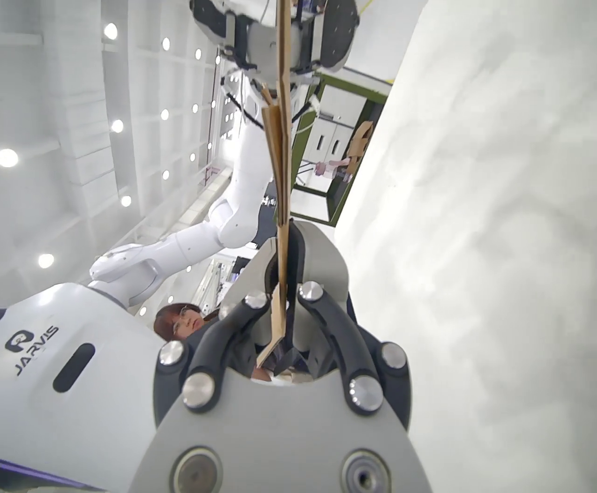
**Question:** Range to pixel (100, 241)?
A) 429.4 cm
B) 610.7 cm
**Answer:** A

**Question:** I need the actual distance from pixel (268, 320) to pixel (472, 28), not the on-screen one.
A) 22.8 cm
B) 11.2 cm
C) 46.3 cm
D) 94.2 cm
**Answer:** C

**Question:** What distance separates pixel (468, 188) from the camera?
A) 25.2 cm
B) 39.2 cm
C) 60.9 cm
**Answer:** A

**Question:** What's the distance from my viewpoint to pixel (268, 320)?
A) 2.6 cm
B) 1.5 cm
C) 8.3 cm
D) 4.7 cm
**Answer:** C

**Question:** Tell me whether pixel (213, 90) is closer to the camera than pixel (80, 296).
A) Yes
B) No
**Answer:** B

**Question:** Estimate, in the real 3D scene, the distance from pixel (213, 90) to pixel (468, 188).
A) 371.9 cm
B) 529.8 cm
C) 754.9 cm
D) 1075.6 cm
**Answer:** C

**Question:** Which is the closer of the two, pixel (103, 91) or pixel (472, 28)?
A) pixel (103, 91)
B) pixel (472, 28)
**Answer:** B

